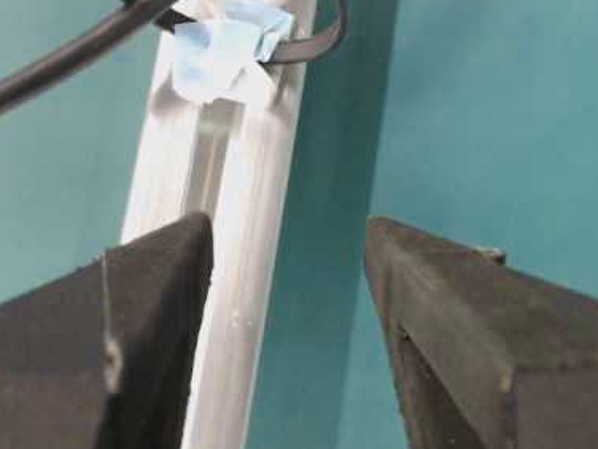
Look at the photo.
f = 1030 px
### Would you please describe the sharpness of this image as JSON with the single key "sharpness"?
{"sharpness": "somewhat soft"}

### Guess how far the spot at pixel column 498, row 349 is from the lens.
8.6 centimeters

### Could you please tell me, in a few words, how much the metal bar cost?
Can't tell from the photo.

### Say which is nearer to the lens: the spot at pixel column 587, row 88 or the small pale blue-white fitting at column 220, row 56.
the small pale blue-white fitting at column 220, row 56

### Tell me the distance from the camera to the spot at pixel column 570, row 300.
9.9 centimeters

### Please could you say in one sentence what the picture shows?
Two dark gripper fingers are seen near a silvery metal bar on a teal surface, with a pale blue-white piece and a dark cable near the top of the bar.

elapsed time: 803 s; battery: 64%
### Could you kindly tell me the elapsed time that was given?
The elapsed time given is 803 s.

